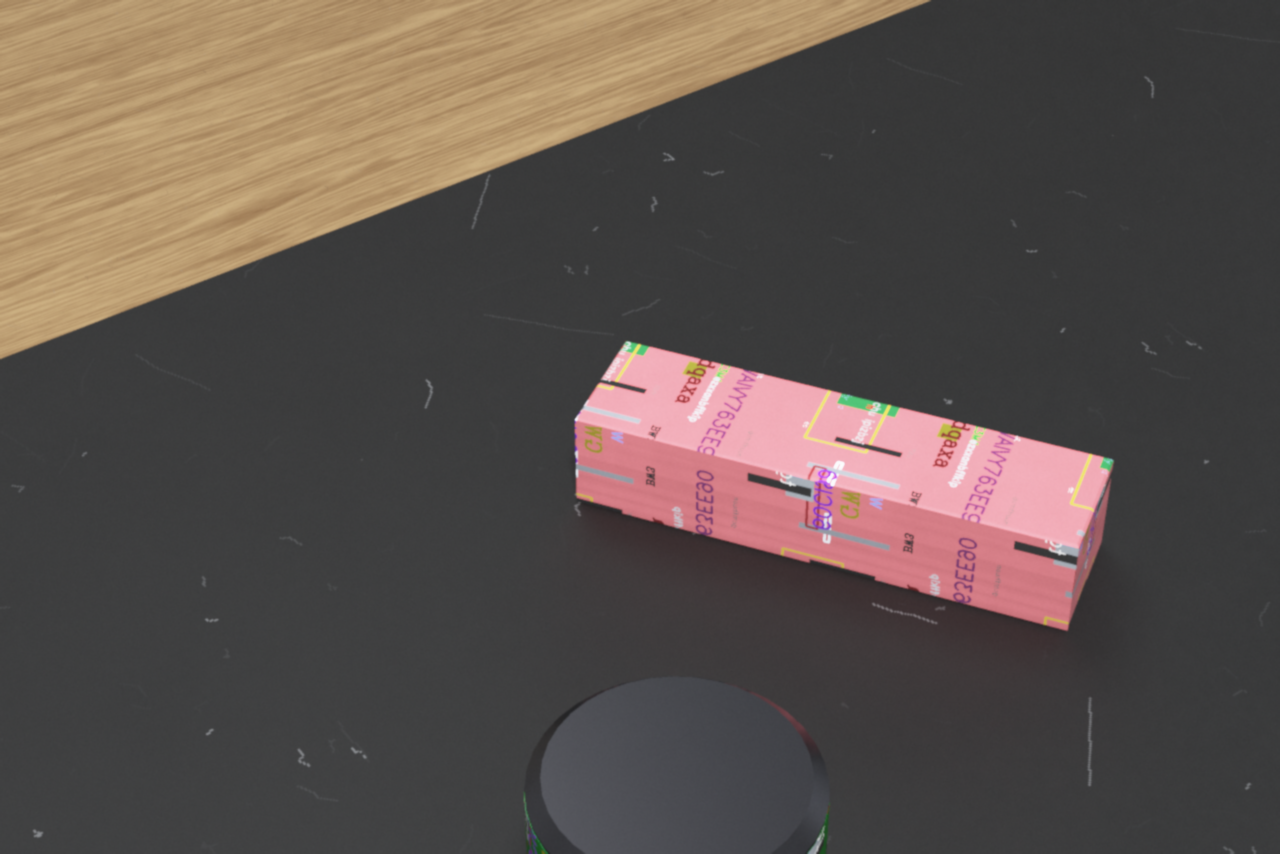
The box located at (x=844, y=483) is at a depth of 81.6 centimetres.
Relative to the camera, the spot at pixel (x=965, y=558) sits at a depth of 81.4 centimetres.
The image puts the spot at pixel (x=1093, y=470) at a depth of 82.1 centimetres.
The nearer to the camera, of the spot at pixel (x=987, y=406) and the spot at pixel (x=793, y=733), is the spot at pixel (x=793, y=733).
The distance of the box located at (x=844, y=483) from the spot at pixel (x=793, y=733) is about 19.3 centimetres.
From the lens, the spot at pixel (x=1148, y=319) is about 94.1 centimetres away.
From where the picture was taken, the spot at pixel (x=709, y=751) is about 63.0 centimetres away.
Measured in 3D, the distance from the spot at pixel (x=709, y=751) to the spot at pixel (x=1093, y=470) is 23.8 centimetres.
